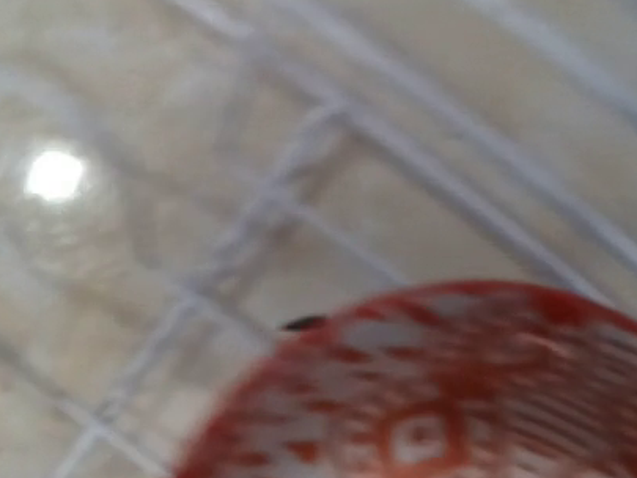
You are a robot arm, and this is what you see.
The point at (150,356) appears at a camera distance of 18 cm.
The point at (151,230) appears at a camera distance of 19 cm.
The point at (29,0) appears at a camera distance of 19 cm.
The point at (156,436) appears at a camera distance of 18 cm.
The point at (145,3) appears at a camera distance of 19 cm.
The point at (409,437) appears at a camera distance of 15 cm.
